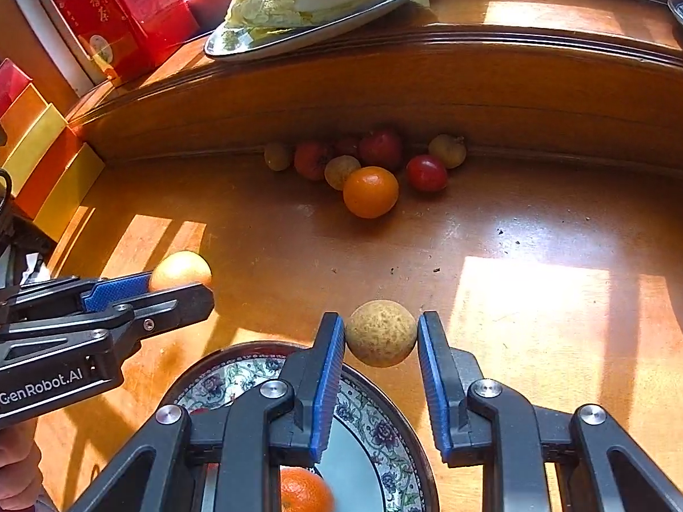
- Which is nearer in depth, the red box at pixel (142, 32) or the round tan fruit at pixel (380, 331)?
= round tan fruit
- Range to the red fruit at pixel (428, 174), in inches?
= 8.7
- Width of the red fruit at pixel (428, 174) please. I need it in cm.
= 2.6
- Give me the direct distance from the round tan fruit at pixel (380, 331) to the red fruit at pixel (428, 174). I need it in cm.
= 13.4
